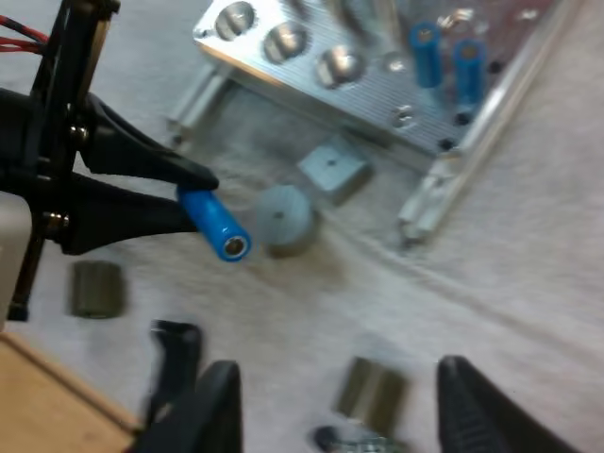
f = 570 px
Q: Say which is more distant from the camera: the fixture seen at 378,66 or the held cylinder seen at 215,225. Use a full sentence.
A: Of the fixture seen at 378,66 and the held cylinder seen at 215,225, the more distant from the viewpoint is the fixture.
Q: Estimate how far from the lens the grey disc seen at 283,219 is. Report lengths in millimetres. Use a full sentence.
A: The distance between the lens and the grey disc seen at 283,219 is 430 mm.
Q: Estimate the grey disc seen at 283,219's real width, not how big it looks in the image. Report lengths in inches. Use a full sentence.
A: The grey disc seen at 283,219 measures 1.8 in across.
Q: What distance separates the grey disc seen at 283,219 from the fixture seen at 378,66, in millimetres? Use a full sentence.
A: The grey disc seen at 283,219 and the fixture seen at 378,66 are 132 mm apart.
